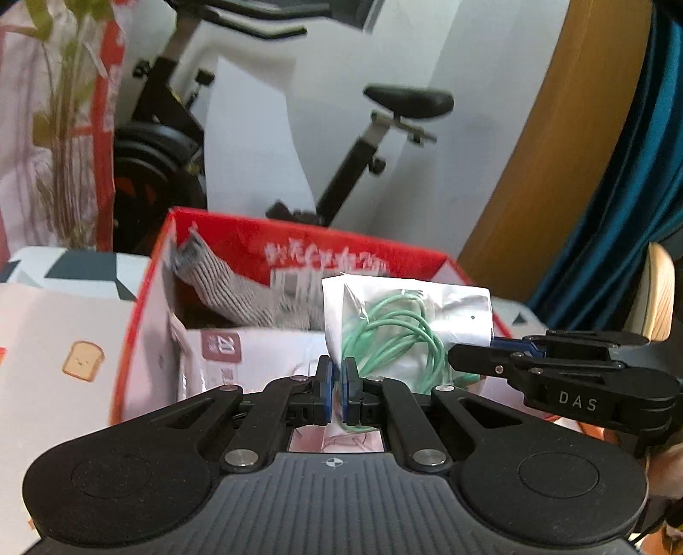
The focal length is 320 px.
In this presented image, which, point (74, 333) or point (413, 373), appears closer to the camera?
point (413, 373)

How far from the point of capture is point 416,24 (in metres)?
0.811

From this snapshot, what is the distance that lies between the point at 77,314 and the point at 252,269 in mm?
216

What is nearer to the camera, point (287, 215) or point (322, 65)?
point (287, 215)

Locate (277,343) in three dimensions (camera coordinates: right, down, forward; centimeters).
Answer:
(-4.6, 4.5, 25.3)

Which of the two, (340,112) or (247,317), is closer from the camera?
(247,317)

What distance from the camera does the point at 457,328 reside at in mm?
197

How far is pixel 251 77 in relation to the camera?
2.408ft

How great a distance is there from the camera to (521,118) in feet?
1.928

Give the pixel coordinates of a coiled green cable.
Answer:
[397, 337]

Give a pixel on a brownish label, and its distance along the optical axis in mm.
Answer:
[222, 348], 224 mm

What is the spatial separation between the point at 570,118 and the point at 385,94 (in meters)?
0.475

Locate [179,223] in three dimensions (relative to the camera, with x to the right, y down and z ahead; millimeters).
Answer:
(-139, -58, 259)

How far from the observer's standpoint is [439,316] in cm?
19.7

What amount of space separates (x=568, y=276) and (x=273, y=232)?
3.002ft

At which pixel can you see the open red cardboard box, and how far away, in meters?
[265,243], 0.297 meters

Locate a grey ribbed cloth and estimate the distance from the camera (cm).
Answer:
(243, 295), 26.1 cm

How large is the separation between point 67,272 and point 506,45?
1096mm

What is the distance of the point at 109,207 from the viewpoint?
606 mm

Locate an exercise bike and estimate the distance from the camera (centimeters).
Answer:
(384,128), 79.3 centimeters

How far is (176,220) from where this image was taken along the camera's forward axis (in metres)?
0.256

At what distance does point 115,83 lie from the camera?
44.8 cm

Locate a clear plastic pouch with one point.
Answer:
[453,312]
